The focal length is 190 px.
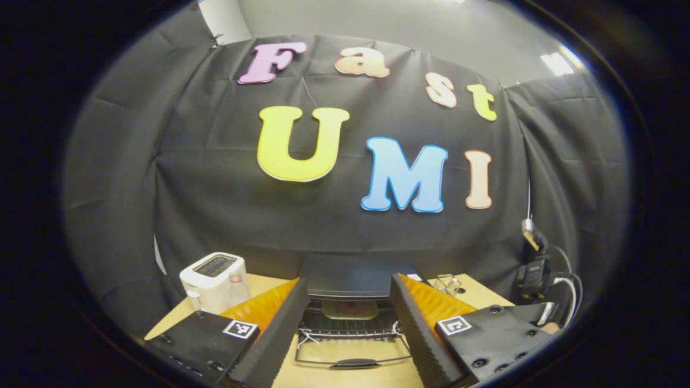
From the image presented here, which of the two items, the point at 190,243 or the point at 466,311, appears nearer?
the point at 466,311

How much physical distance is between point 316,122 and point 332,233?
48.6cm

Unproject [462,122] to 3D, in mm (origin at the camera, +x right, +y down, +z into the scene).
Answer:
(574, -394, 742)

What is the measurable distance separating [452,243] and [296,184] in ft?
2.391

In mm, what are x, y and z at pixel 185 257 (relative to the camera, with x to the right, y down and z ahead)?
(-717, 326, 592)

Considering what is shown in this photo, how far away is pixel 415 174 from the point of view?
2.379ft

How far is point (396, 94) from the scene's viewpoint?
0.710 metres

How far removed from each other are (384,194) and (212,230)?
0.714 m

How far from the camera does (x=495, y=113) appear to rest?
755 mm

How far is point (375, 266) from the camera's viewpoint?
1.708 feet

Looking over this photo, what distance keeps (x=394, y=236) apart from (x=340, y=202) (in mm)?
262

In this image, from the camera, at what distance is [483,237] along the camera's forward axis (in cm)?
75.8

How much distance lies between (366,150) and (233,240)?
0.657m

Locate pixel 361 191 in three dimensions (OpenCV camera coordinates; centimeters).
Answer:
(6.1, -0.9, 70.5)

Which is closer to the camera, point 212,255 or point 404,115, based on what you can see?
point 212,255

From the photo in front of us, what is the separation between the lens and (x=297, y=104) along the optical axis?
26.65 inches

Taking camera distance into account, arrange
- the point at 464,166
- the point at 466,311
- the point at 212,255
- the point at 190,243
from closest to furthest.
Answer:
the point at 466,311, the point at 212,255, the point at 190,243, the point at 464,166

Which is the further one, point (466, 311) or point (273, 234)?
point (273, 234)

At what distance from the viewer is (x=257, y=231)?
2.163 feet

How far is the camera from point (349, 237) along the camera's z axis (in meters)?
0.706

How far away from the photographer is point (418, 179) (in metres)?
0.727

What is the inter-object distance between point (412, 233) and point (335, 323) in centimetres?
49.3

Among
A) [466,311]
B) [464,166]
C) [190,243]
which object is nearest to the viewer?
[466,311]
